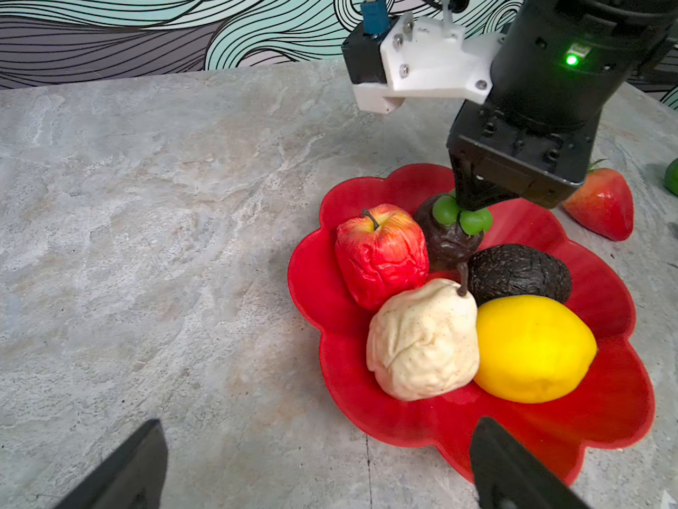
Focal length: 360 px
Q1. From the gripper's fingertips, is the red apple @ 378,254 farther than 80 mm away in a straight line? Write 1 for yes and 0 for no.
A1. 1

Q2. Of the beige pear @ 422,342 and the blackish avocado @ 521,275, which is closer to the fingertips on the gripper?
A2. the beige pear

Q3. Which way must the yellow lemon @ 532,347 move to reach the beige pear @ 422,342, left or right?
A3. left

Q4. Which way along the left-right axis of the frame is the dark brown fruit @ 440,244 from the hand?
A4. right

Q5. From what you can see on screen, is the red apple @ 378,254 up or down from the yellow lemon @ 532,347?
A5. up

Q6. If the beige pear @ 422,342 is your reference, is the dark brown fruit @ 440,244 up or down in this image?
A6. up

